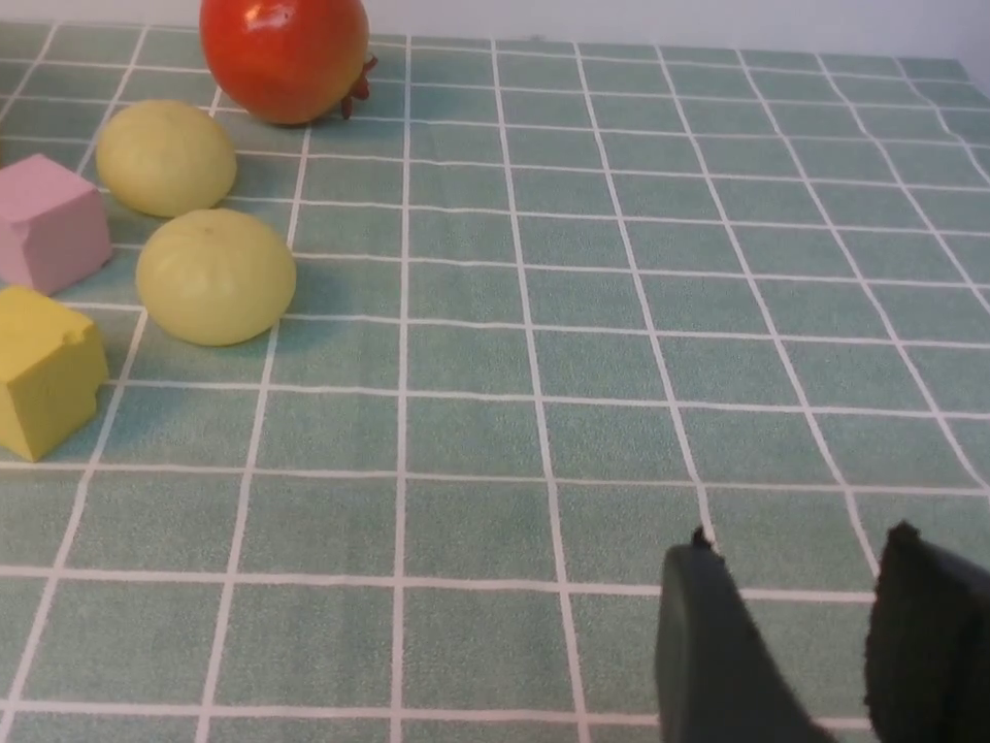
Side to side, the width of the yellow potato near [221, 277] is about 56mm.
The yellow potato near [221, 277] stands 40mm high.
